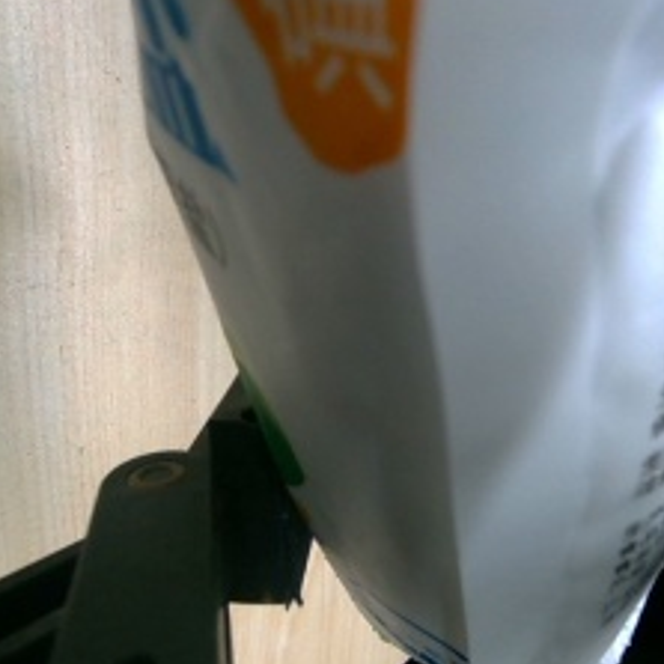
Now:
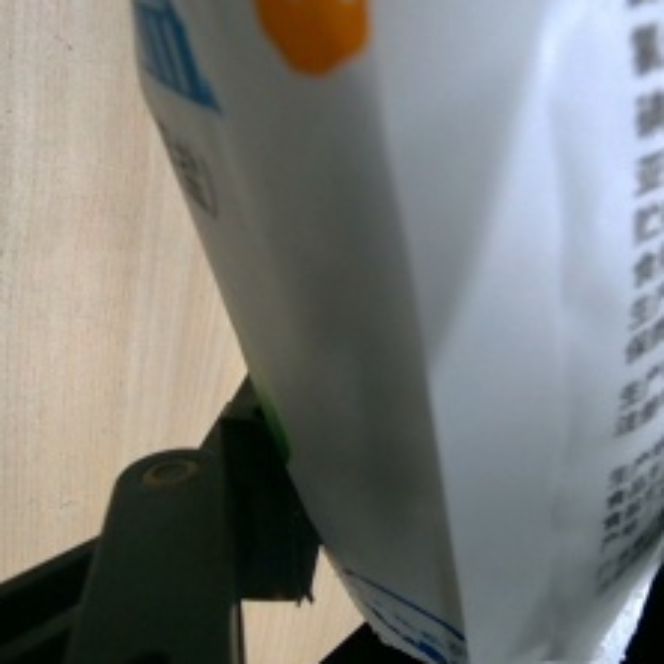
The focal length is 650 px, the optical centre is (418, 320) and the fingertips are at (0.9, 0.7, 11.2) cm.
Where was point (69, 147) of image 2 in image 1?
[126, 176]
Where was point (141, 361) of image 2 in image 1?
[209, 378]
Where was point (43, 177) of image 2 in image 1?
[104, 207]
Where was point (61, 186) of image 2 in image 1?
[121, 214]
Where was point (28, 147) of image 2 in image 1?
[87, 180]
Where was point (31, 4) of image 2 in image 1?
[79, 42]
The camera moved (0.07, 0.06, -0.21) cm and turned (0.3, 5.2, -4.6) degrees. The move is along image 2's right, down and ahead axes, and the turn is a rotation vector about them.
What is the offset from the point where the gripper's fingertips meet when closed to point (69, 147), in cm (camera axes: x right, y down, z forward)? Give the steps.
Same point in image 1: (126, 176)
Lens distortion: small
Corrected for the turn = (126, 176) rotated by (-0.3, -5.2, 4.6) degrees = (66, 147)
Parallax in x = 66 - 69 = -3 px, too small to triangulate
Depth by eye: about 17.2 cm
Right of the camera = (x - centre x) * depth / focal length = (69 - 418) * 17.2 / 650 = -9.2 cm
Down from the camera = (y - centre y) * depth / focal length = (147 - 320) * 17.2 / 650 = -4.6 cm
From the fingertips = (right, down, depth) - fingertips = (-9.2, -4.6, 17.2) - (0.9, 0.7, 11.2) = (-10.1, -5.3, 6.0) cm
Would the fingertips close on that exact spot? no
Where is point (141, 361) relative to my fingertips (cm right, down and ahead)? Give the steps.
Same point in image 1: (209, 378)
Lens distortion: small
Corrected for the turn = (209, 378) rotated by (-0.3, -5.2, 4.6) degrees = (137, 364)
Parallax in x = 137 - 141 = -4 px, too small to triangulate
Depth by eye: about 21.6 cm
Right of the camera = (x - centre x) * depth / focal length = (141 - 418) * 21.6 / 650 = -9.2 cm
Down from the camera = (y - centre y) * depth / focal length = (361 - 320) * 21.6 / 650 = 1.4 cm
From the fingertips = (right, down, depth) - fingertips = (-9.2, 1.4, 21.6) - (0.9, 0.7, 11.2) = (-10.1, 0.7, 10.4) cm
Would the fingertips close on that exact spot? no
